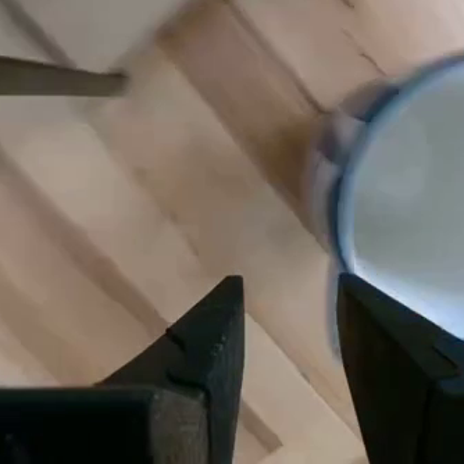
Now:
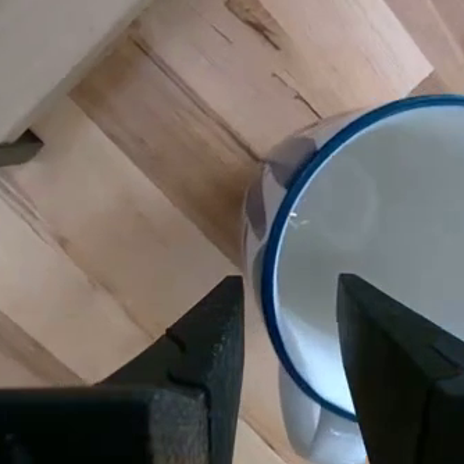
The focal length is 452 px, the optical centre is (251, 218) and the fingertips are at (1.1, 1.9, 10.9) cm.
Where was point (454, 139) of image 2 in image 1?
out of view
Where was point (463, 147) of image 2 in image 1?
out of view
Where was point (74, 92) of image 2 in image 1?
[159, 37]
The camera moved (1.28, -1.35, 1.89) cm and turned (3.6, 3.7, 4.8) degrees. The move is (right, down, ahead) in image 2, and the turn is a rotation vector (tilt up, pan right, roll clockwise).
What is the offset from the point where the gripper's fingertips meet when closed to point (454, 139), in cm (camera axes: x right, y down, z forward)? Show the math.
In image 1: out of view, so can't triangulate
Depth ≈ 11.7 cm
Right of the camera = (x − centre x) × depth / focal length = (454 − 251) × 11.7 / 452 = 5.3 cm
Down from the camera = (y − centre y) × depth / focal length = (139 − 218) × 11.7 / 452 = -2.0 cm
From the fingertips = (right, down, depth) − fingertips = (5.3, -2.0, 11.7) − (1.1, 1.9, 10.9) = (4.2, -3.9, 0.8) cm
Between the fingers? no
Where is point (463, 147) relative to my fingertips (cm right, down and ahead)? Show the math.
In image 1: out of view, so can't triangulate
Depth ≈ 11.7 cm
Right of the camera = (x − centre x) × depth / focal length = (463 − 251) × 11.7 / 452 = 5.5 cm
Down from the camera = (y − centre y) × depth / focal length = (147 − 218) × 11.7 / 452 = -1.8 cm
From the fingertips = (right, down, depth) − fingertips = (5.5, -1.8, 11.7) − (1.1, 1.9, 10.9) = (4.4, -3.7, 0.8) cm
Between the fingers? no
